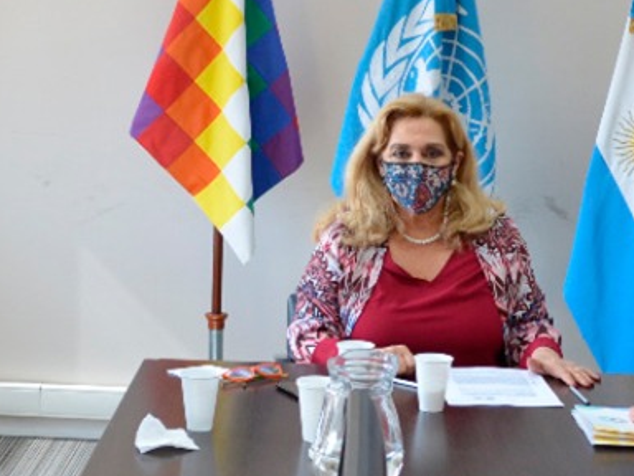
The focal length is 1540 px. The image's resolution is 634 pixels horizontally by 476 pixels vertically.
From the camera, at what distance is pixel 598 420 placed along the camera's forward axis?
2414 millimetres

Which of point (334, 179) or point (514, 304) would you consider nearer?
point (514, 304)

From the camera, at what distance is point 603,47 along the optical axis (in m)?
4.51

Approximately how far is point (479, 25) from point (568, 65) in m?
0.30

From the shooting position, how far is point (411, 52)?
4.20 metres

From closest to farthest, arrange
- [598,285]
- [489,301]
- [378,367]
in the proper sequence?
[378,367] → [489,301] → [598,285]

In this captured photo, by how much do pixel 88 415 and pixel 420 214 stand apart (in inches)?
72.9

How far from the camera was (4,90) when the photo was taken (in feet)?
15.3

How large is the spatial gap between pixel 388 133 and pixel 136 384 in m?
0.95

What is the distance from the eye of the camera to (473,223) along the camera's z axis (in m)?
3.28

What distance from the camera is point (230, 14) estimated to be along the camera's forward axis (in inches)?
166

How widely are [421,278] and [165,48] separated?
129 centimetres

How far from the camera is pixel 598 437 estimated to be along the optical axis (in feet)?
7.58

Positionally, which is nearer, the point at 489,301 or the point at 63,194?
the point at 489,301

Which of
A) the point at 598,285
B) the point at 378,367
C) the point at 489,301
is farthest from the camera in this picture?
the point at 598,285

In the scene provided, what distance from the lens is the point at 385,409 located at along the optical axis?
2018 mm

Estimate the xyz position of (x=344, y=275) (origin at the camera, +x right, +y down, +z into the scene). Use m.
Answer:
(0.06, 0.08, 3.25)

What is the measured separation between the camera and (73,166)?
469cm

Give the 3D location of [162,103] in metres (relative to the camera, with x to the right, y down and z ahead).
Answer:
(-0.42, -0.37, 4.24)

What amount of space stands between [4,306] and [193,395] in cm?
259

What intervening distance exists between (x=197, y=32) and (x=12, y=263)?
103cm

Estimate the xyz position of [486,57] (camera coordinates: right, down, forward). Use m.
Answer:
(0.50, -0.53, 4.52)

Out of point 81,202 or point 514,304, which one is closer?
point 514,304
